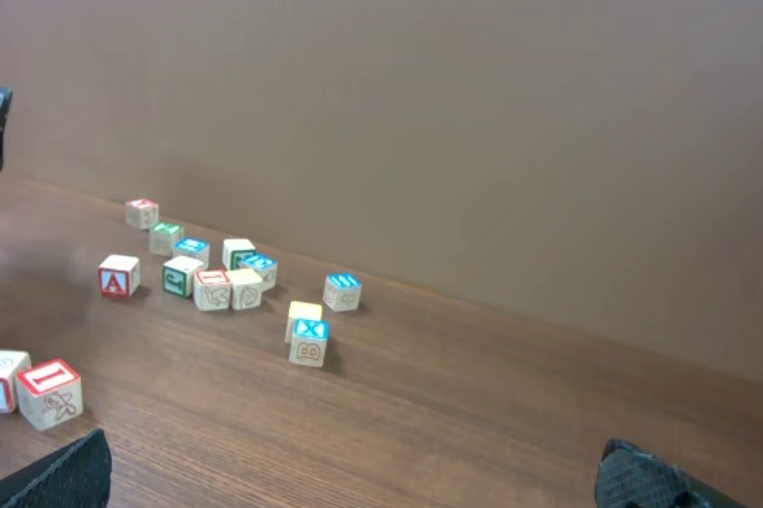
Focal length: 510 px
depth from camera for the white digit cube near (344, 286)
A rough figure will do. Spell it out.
Five hundred forty-one millimetres.
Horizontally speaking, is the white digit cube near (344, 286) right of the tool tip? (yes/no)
No.
